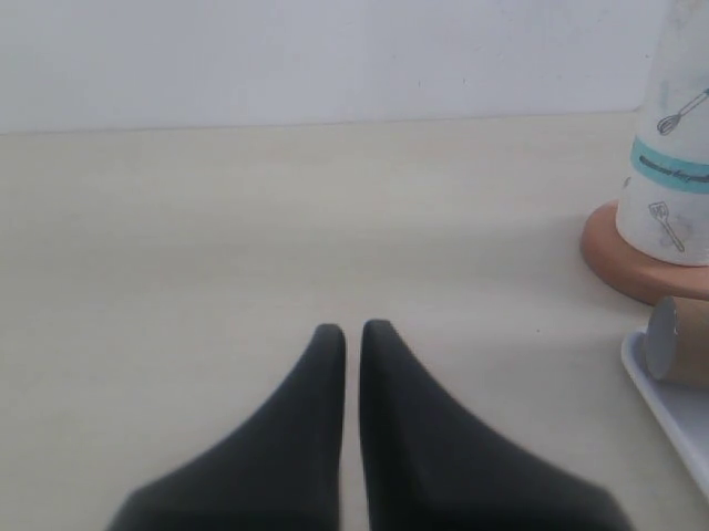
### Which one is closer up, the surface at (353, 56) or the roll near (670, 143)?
Depth-wise, of the surface at (353, 56) and the roll near (670, 143), the nearer is the roll near (670, 143).

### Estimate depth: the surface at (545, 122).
The camera depth at the surface at (545, 122) is 62.9 centimeters.

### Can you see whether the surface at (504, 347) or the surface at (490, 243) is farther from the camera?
Given the surface at (504, 347) and the surface at (490, 243), the farther one from the lens is the surface at (490, 243).

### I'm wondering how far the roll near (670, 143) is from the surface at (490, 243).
The surface at (490, 243) and the roll near (670, 143) are 14.6 centimeters apart.

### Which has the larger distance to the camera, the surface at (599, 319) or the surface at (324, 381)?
Checking the surface at (599, 319) against the surface at (324, 381), the farther from the camera turns out to be the surface at (599, 319).

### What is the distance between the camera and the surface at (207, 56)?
Seen from the camera, the surface at (207, 56) lies at a depth of 59.8 centimeters.

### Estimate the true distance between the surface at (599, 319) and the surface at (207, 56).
The 3D distance between the surface at (599, 319) and the surface at (207, 56) comes to 47.1 centimeters.

